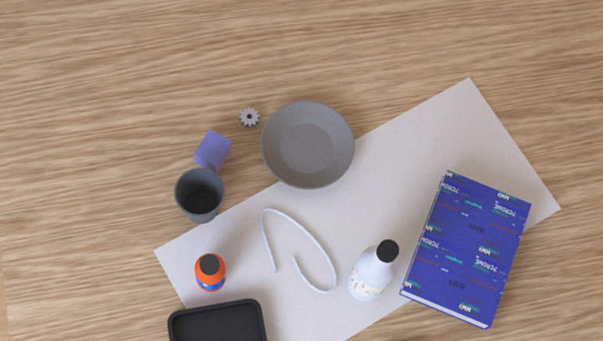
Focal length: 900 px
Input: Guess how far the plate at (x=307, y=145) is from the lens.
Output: 1.52 meters
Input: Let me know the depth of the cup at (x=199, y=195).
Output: 1.48 meters
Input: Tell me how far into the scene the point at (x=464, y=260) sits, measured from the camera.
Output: 1.44 meters
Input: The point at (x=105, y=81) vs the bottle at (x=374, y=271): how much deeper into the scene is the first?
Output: 0.25 meters
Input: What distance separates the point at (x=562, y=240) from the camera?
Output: 1.51 meters
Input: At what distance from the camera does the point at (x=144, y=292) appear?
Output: 1.43 meters
